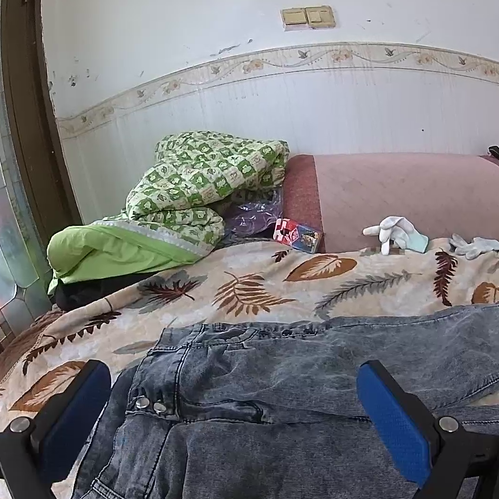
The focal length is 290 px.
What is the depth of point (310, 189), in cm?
69.3
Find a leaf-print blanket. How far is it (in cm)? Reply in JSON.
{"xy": [262, 280], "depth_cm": 58.2}
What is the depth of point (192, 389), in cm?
31.3
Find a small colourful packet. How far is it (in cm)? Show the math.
Pixel: (298, 235)
Endpoints: (275, 226), (319, 245)
Size in pixels = √((319 − 275)² + (245 − 226)²) = 48 px
Real size ≈ 12.1 cm
Depth = focal length × real size / size in pixels = 290 × 12.1 / 48 = 73.1 cm
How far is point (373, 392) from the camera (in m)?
0.096
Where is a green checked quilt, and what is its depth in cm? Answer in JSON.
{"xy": [205, 181], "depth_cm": 67.6}
